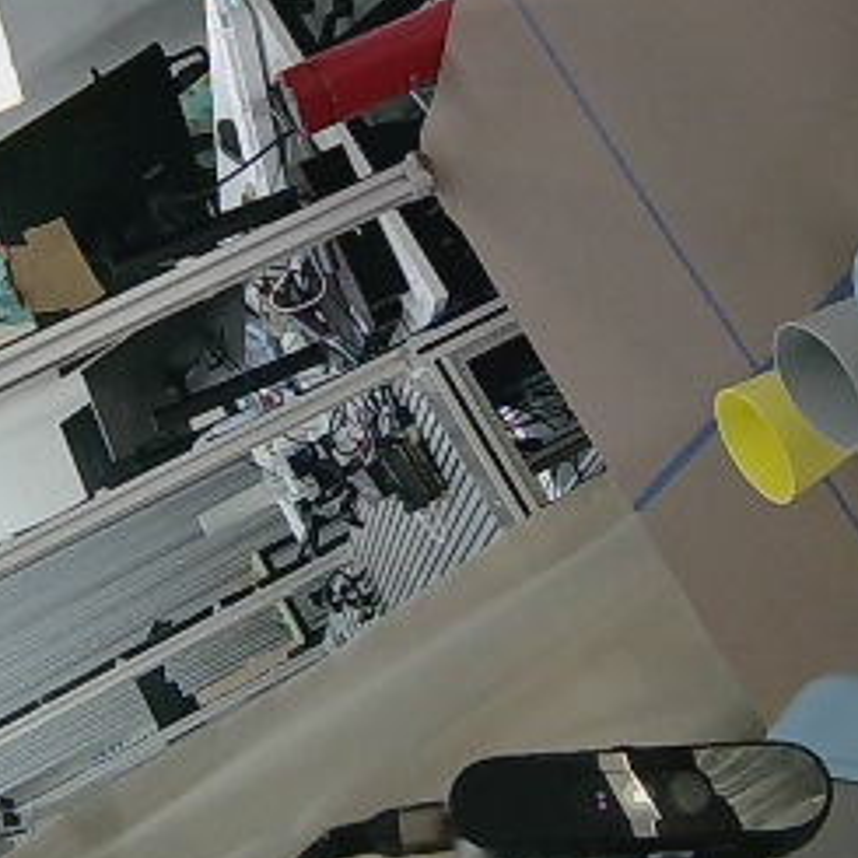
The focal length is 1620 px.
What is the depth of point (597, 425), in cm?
147.9
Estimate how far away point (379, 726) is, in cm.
195.8
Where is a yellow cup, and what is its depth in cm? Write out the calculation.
Position in the image: (779, 450)
Opposite edges: (727, 391), (812, 484)
Size in pixels = sqrt((812 - 727)**2 + (484 - 391)**2) = 126 px
Physical size ~ 7.8 cm
Depth = focal length * physical size / size in pixels = 1620 * 7.8 / 126 = 100.3 cm
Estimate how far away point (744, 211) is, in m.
1.031
